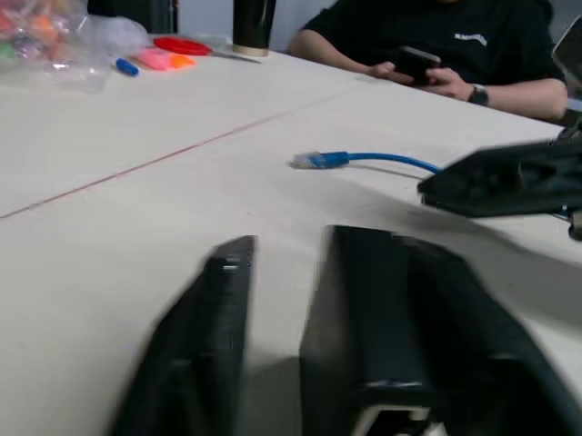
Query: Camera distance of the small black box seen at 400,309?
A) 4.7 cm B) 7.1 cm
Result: B
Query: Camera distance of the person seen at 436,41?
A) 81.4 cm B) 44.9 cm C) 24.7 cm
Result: A
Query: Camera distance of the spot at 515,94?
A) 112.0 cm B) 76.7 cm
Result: B
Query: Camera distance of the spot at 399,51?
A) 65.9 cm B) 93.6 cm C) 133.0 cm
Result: A
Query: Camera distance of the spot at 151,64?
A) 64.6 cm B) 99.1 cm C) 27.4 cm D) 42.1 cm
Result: D
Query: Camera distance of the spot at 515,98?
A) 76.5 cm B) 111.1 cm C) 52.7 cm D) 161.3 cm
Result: A
